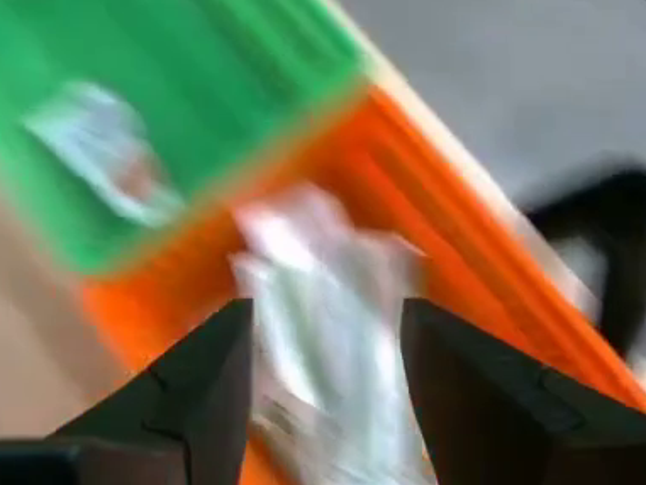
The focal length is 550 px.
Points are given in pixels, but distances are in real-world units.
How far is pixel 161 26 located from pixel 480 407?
0.20m

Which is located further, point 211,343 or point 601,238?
point 601,238

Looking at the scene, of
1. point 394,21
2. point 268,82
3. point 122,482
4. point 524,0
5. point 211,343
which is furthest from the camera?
point 524,0

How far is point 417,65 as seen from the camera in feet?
4.06

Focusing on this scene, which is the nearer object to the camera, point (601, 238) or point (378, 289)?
point (378, 289)

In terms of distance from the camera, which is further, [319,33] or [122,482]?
[319,33]

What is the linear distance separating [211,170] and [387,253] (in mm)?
76

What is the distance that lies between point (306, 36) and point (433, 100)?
1096 millimetres

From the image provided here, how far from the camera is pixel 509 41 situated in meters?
1.31

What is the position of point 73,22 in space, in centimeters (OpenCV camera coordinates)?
(-10.2, -9.0, 21.4)

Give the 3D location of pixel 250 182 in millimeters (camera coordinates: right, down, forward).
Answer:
(-23, -19, 170)

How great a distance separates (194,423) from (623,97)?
4.974 ft

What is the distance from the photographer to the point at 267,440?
17.9 cm

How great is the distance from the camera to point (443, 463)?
0.09 meters

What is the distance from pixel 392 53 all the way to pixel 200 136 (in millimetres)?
1099

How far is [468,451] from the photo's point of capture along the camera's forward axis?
3.12 inches

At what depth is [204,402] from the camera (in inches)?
2.61

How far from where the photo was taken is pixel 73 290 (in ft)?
0.65

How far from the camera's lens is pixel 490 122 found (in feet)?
4.10

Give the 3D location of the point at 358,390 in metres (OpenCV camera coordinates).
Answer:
(0.011, 0.049, 0.184)

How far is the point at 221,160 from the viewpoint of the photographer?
0.22 metres

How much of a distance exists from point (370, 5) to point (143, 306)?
1218mm

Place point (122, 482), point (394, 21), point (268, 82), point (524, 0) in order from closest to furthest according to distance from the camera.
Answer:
point (122, 482), point (268, 82), point (394, 21), point (524, 0)
